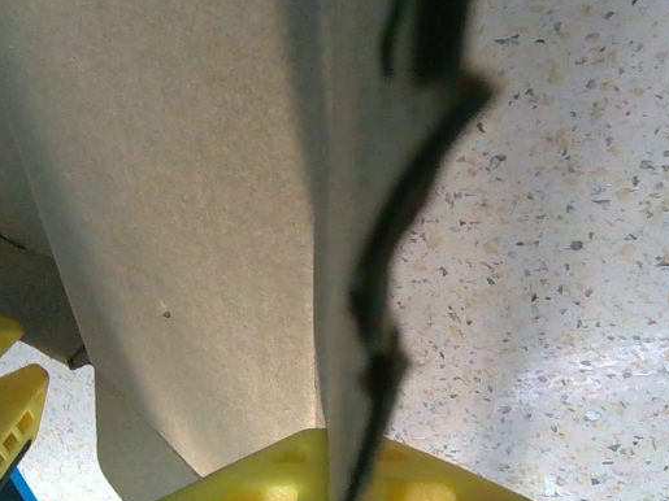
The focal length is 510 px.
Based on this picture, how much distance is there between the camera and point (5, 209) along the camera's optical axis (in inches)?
11.99

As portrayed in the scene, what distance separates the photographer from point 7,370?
42.3 centimetres

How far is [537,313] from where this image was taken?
0.571 feet

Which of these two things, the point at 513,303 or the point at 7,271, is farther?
the point at 7,271

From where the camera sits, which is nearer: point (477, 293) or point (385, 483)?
point (385, 483)

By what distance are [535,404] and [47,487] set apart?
0.481 metres

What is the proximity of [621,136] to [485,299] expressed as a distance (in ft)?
0.224

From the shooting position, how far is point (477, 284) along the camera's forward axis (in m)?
0.182

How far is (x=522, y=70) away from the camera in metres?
0.153

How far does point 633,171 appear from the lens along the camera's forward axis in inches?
5.77

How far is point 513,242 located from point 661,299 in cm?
4.7

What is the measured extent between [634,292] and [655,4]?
0.265 feet

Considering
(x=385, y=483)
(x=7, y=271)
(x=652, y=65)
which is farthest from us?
(x=7, y=271)

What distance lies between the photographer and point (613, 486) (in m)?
0.179

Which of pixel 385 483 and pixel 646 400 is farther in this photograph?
pixel 646 400

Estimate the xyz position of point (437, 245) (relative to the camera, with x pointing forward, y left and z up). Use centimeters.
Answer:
(18.6, -3.7, 0.2)

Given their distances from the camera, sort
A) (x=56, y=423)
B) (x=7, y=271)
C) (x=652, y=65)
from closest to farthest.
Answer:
(x=652, y=65) → (x=7, y=271) → (x=56, y=423)

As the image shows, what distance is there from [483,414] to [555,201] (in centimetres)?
8.9

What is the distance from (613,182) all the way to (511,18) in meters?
0.057

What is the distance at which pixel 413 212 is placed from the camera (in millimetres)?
186

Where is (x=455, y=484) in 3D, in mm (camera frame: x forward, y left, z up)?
(69, -17, -33)

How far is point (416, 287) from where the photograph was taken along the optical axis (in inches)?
7.69

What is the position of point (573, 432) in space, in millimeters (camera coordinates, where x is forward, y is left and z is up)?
(181, -87, -66)
